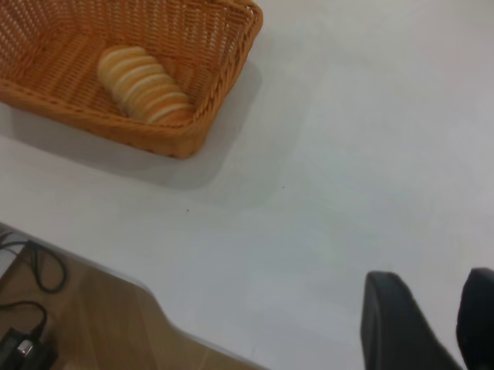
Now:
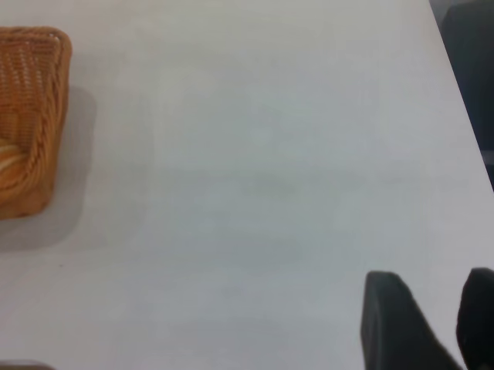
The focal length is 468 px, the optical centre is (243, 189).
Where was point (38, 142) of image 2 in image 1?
[210, 97]
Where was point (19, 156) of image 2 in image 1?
[187, 105]
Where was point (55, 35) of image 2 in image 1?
[251, 9]
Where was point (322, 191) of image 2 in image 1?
[452, 232]
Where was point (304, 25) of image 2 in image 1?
[488, 63]
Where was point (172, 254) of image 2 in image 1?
[285, 237]
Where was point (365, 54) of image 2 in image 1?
out of view
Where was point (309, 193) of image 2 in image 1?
[439, 228]
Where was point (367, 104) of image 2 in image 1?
out of view
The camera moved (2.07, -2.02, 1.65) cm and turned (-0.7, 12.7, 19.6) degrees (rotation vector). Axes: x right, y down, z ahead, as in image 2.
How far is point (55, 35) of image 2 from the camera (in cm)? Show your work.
Same point in image 1: (251, 9)
Lens distortion: small
Corrected for the turn = (251, 9) rotated by (0.7, -12.7, -19.6) degrees = (82, 22)
Shift in x = 82 - 55 = 27 px
Pixels from centre = 82 - 243 = -161 px
Depth = (focal length * move right - pixels from centre * move ahead) / shift = (468 * 2.07 - (-161) * 1.65) / 27 = (968.76 - (-265.65)) / 27 = 1234.41 / 27 = 45.7 cm
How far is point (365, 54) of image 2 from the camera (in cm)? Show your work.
Same point in image 1: out of view, so can't triangulate
Depth: about 60.5 cm
